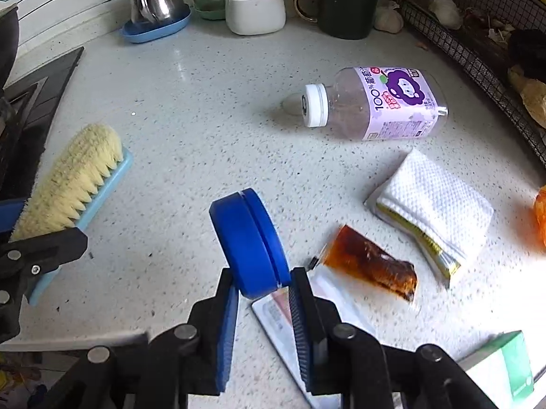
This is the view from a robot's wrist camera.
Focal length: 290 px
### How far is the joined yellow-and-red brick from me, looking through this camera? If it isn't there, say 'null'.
null

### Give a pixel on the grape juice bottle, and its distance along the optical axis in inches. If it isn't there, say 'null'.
380,102, 8.6 inches

